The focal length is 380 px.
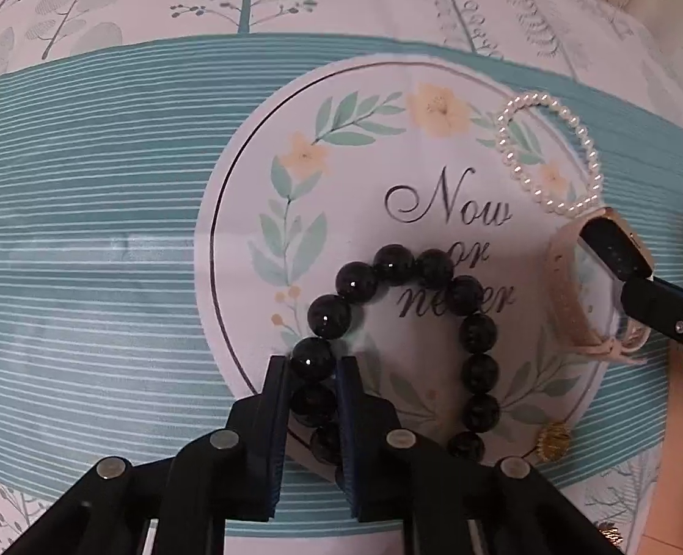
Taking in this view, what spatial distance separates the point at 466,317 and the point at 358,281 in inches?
1.85

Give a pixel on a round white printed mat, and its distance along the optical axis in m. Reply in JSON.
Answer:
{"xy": [385, 155], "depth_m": 0.153}

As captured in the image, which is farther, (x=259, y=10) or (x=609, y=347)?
(x=259, y=10)

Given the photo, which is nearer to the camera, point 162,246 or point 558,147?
point 162,246

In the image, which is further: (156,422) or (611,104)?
(611,104)

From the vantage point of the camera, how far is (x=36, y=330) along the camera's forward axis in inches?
4.63

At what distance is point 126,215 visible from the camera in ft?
0.436

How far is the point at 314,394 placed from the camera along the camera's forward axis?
0.118 meters

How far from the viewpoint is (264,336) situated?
13.2 centimetres

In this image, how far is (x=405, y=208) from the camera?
149mm

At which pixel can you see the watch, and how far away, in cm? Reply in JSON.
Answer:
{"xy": [617, 246], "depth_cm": 13.8}

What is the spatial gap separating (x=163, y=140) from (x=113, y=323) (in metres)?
0.080

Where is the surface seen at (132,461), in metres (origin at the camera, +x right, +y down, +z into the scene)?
(-0.078, 0.072, 0.115)

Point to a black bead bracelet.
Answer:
[474, 297]

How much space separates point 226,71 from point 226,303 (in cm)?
11.0

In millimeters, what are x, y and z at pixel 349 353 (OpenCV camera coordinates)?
(3, 28, 135)

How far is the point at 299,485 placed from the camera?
0.403ft

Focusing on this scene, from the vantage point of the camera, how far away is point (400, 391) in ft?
0.442

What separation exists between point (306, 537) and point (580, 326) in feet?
0.442

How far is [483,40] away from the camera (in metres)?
0.180
